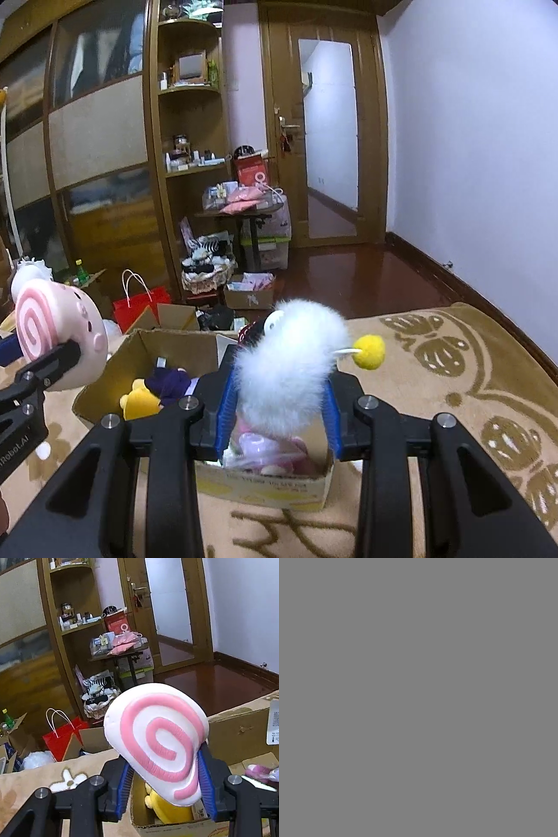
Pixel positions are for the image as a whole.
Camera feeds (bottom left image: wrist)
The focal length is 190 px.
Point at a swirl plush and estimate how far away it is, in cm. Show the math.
Position in the image: (157, 741)
Edges: (135, 770), (199, 707)
Apparent span = sqrt((199 - 135)^2 + (770 - 707)^2) = 90 px
Actual span ≈ 5.0 cm
Depth = focal length * actual span / apparent span = 190 * 5.0 / 90 = 10.6 cm
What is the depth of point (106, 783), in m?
0.08
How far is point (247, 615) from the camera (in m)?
1.51
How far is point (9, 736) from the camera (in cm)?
76.3
